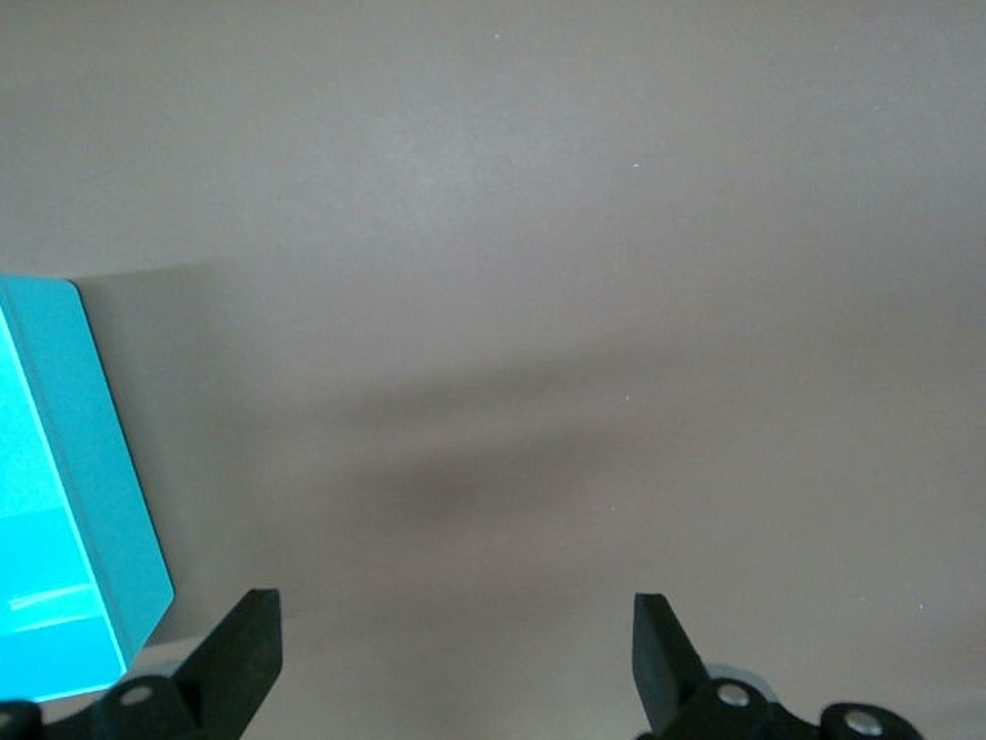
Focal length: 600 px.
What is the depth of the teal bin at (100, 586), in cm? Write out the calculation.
Actual size ≈ 29.5 cm
Edges: (87, 321), (87, 691)
Size in pixels = 691 − 321 = 370 px
Distance = focal length × actual size ÷ size in pixels = 600 × 29.5 ÷ 370 = 47.8 cm
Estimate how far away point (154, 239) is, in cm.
48.8
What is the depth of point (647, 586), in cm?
58.1
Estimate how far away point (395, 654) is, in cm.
58.1
